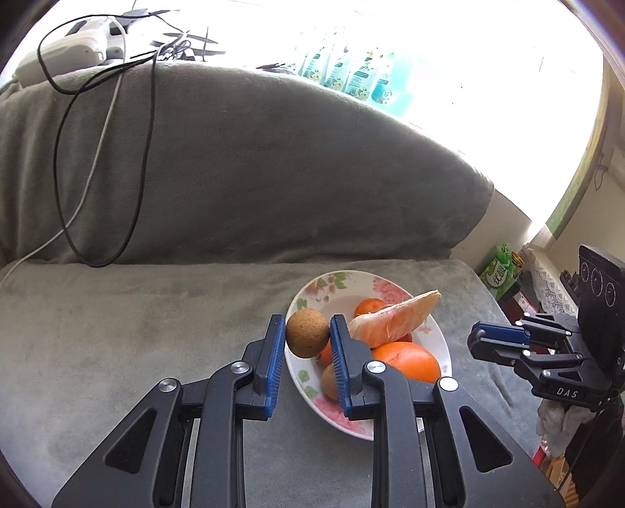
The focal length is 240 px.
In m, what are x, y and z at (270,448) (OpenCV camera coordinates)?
(-0.027, 0.137, 0.133)

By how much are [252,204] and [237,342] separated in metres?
0.14

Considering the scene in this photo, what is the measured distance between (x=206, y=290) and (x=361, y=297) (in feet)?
0.53

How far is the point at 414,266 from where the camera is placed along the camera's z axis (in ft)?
1.21

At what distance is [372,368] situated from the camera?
3.04 inches

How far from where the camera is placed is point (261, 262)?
29.2 centimetres

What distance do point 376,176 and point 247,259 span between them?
18.4 centimetres

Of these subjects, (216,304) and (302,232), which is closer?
(216,304)

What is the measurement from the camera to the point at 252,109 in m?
0.17

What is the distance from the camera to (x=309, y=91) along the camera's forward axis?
0.17 meters

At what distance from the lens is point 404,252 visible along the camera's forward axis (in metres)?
0.39

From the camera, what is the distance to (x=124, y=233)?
0.20 m

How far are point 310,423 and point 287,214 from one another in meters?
0.21

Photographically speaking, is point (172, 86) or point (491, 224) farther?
point (491, 224)

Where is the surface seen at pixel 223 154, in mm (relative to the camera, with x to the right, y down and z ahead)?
(-74, -92, 187)

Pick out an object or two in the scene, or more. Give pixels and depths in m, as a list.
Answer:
- grey sofa backrest (254, 164): 0.206 m
- peeled pomelo wedge (395, 322): 0.187 m
- floral plate (443, 344): 0.220 m
- small brown round fruit (308, 332): 0.118 m

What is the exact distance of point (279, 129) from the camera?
0.19m
